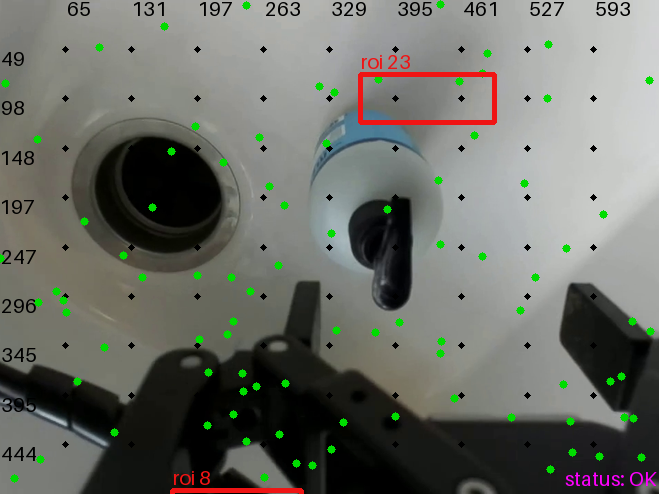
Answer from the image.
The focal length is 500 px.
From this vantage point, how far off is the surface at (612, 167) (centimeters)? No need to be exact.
35 cm
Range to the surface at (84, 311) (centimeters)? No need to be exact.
39 cm
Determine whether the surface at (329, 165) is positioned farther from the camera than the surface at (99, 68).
No
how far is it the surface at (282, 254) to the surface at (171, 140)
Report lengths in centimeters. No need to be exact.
11 cm
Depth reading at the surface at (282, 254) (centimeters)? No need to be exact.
38 cm
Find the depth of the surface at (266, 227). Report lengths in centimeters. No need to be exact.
37 cm
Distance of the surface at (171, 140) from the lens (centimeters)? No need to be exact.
35 cm
